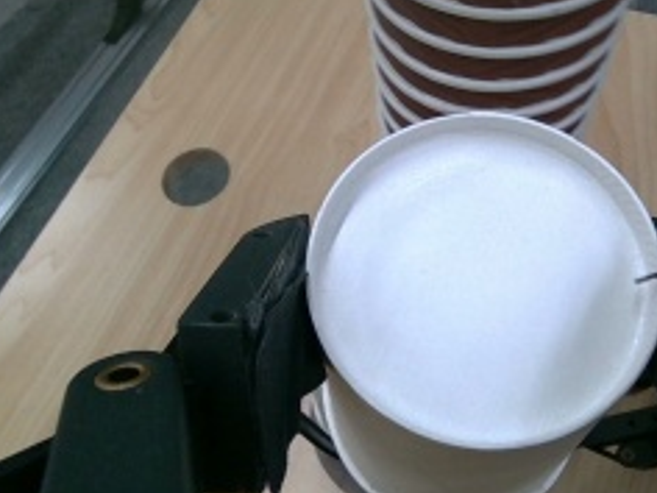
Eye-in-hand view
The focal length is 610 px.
Report the depth value at the spot at (168, 162).
Answer: About 0.466 m.
From this vantage point, how far off is the spot at (310, 115)?
Answer: About 0.464 m.
Report the depth value at the spot at (96, 207).
Answer: About 0.458 m.
Tell me the distance from the viewpoint to the spot at (276, 204).
Answer: About 0.433 m.
How far from the camera would you say the spot at (240, 84) is?
Answer: About 0.490 m.
How far is the spot at (84, 84) from me, looking through this camera?
Answer: About 1.423 m.
i need the depth for the spot at (1, 332)
Answer: About 0.424 m.
